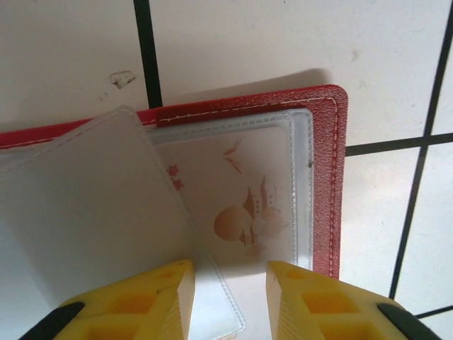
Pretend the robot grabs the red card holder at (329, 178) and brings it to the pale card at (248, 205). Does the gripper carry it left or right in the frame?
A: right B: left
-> B
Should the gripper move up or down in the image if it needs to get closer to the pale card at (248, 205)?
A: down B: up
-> B
